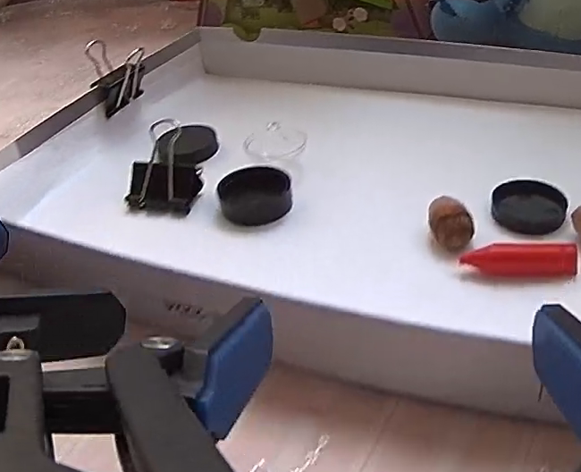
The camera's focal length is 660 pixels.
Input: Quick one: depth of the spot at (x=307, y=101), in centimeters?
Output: Its depth is about 38.7 centimeters.
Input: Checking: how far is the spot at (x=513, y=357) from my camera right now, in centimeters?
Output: The depth is 17.5 centimeters.
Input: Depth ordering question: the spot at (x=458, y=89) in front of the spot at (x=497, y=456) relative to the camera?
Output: no
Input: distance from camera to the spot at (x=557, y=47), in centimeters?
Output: Approximately 36.7 centimeters.
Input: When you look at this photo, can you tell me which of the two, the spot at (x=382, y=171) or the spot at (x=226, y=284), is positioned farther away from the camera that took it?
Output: The spot at (x=382, y=171), by depth.
